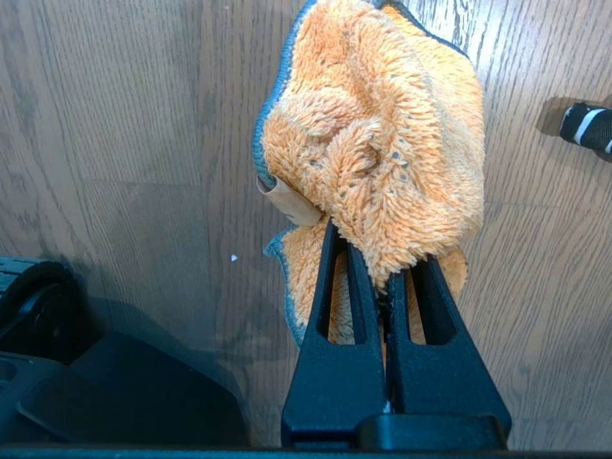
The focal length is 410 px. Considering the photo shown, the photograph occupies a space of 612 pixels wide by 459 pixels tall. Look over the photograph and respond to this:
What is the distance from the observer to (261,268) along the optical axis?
46.1cm

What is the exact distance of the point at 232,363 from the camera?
0.510m

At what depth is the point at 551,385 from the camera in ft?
1.630

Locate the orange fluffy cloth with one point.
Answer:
(377,139)

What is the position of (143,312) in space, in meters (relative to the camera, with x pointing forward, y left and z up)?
(0.495, 0.190, -0.096)

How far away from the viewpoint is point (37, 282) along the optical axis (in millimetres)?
426

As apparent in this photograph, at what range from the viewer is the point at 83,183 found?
43.9 centimetres

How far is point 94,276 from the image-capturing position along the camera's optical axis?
19.06 inches

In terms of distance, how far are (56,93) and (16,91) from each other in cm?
3.8

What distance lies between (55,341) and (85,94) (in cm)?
25.4

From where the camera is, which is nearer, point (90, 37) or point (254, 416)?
point (90, 37)

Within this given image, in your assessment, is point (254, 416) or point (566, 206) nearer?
point (566, 206)

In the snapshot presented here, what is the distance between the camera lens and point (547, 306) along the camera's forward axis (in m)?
0.452

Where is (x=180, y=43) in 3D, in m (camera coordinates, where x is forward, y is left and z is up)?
(0.375, 0.111, 0.166)

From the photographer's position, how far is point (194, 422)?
1.439ft

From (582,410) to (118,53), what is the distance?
68.0 centimetres

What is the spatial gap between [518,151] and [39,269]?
48.8cm
